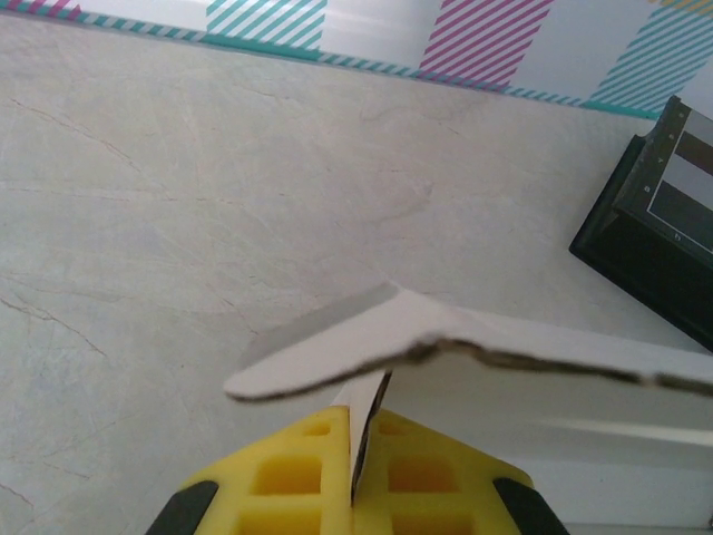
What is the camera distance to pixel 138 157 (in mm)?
240

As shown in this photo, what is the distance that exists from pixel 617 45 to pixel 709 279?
0.242 metres

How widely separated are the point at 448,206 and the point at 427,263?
5.0cm

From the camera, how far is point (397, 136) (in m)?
0.302

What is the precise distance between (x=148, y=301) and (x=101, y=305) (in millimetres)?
19

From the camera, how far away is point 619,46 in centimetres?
37.4

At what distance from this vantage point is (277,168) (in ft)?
0.851

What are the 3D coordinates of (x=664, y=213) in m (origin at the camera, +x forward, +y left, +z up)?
(0.254, -0.184, 0.033)

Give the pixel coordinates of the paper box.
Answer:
(446, 334)

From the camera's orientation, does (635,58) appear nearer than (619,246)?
No

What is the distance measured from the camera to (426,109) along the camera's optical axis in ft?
1.075

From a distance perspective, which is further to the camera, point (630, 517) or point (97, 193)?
point (97, 193)

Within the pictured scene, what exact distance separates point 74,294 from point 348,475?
175mm

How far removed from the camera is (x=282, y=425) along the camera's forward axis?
0.179 m

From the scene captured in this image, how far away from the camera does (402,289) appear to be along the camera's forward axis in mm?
231

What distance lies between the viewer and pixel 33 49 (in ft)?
0.887

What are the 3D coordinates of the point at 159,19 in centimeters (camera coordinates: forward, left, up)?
(32.3, 14.2, 18.6)

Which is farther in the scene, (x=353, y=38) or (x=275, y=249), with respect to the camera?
(x=353, y=38)
